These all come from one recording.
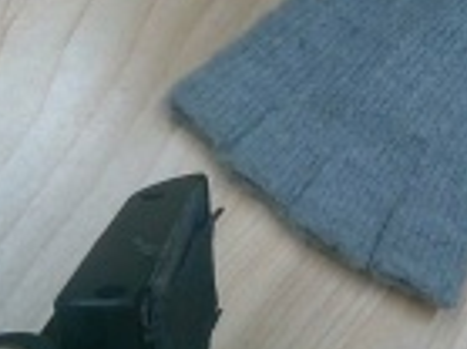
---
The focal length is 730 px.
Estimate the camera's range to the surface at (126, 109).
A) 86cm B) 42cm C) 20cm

C) 20cm

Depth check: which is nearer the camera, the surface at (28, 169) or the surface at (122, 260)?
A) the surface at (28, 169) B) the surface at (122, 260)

B) the surface at (122, 260)

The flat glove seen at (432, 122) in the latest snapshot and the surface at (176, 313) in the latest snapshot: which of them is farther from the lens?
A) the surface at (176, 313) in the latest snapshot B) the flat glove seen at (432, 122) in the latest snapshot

B) the flat glove seen at (432, 122) in the latest snapshot

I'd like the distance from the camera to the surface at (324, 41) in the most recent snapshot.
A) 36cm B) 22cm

B) 22cm

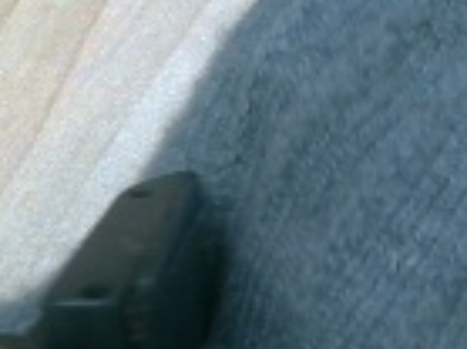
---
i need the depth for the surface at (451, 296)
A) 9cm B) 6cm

A) 9cm

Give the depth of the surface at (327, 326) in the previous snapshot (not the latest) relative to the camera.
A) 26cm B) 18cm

B) 18cm

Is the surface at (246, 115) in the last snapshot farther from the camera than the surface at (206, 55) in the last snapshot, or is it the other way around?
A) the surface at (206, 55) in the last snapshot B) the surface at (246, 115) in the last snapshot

A) the surface at (206, 55) in the last snapshot

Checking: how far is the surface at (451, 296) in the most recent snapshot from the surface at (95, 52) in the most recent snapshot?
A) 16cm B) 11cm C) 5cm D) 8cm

D) 8cm

